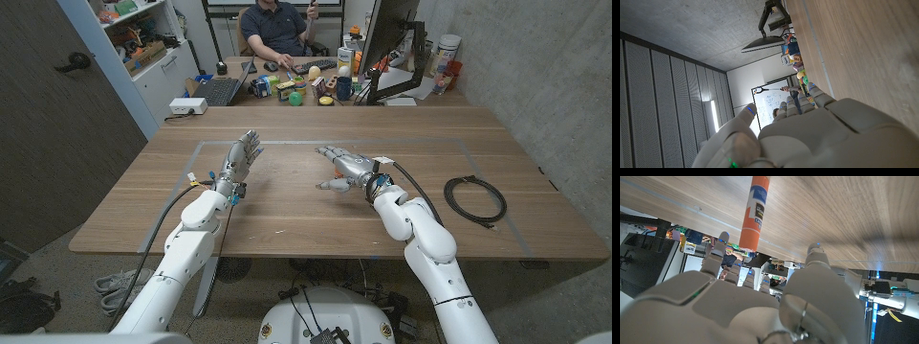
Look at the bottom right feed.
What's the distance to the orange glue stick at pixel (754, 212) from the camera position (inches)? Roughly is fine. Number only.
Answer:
6
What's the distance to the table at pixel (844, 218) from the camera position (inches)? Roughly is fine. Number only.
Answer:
8
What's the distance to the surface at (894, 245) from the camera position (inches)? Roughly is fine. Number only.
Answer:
11
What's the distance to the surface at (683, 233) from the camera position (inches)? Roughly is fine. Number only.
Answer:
28
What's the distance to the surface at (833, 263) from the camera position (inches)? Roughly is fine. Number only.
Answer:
24
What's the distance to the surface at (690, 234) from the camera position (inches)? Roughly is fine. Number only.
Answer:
25
